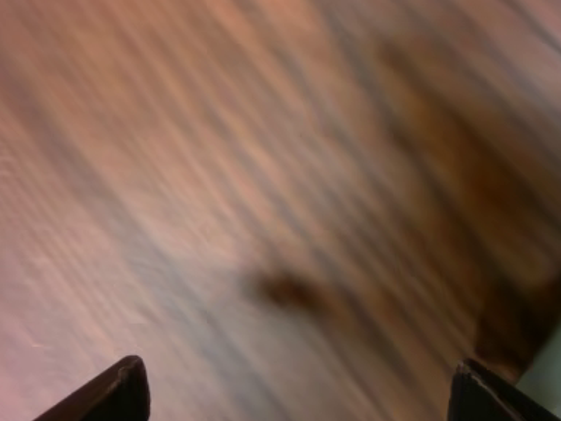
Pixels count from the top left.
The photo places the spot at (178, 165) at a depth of 0.119 metres.
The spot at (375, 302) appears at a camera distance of 0.111 metres.
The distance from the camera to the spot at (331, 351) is 0.116 metres.
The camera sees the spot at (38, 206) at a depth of 0.134 metres.
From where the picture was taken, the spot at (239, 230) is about 0.117 metres away.
